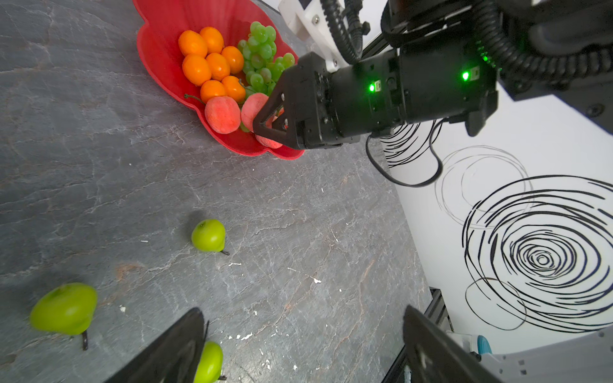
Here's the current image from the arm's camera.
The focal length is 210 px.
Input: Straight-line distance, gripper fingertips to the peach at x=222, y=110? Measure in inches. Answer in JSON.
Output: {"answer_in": 8.5}
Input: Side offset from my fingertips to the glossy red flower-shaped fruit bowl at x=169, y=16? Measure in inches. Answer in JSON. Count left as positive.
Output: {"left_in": 6.0}
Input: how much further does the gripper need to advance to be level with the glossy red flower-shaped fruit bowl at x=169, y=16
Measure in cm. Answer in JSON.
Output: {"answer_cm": 24.6}
